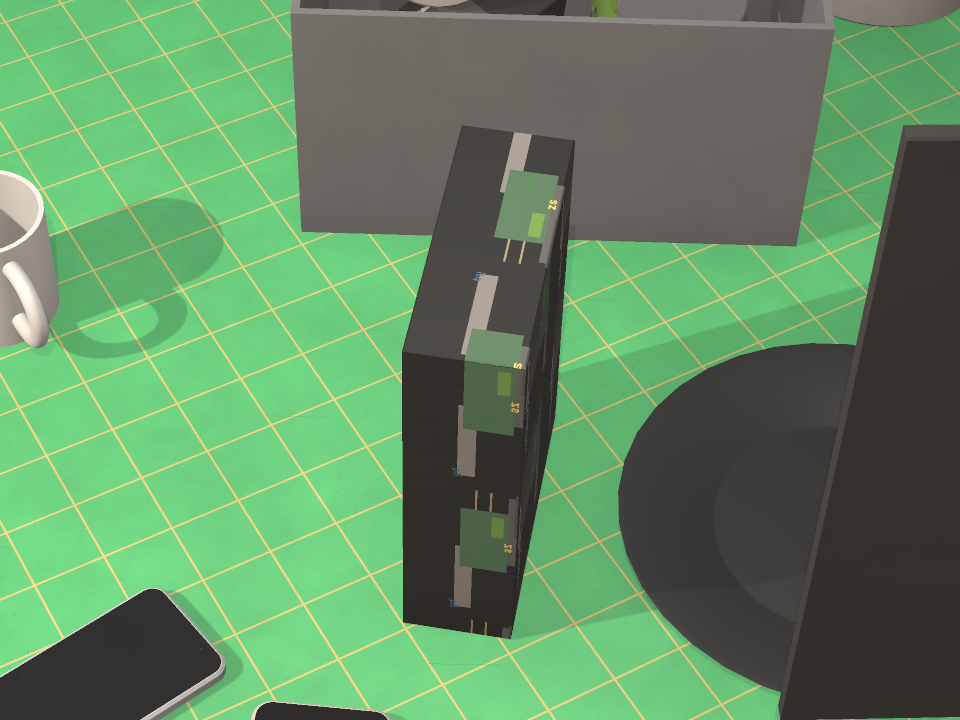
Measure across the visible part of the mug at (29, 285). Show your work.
Physical size ≈ 9.4 cm
Endpoints: (29, 182), (29, 345)
Size in the image = 345 − 182 = 163 px
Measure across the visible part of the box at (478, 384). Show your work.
Physical size ≈ 26.1 cm
Endpoints: (460, 631), (497, 130)
Size in the image = √((497 − 460)² + (631 − 130)²) = 502 px
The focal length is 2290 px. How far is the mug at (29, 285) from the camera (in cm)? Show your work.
Distance = focal length × physical size ÷ size in the image = 2290 × 9.4 ÷ 163 = 132.1 cm
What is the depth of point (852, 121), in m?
1.465
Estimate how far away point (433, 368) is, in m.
1.044
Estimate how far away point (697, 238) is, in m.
1.385
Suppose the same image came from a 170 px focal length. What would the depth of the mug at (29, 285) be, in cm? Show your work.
Distance = focal length × physical size ÷ size in the image = 170 × 9.4 ÷ 163 = 9.8 cm
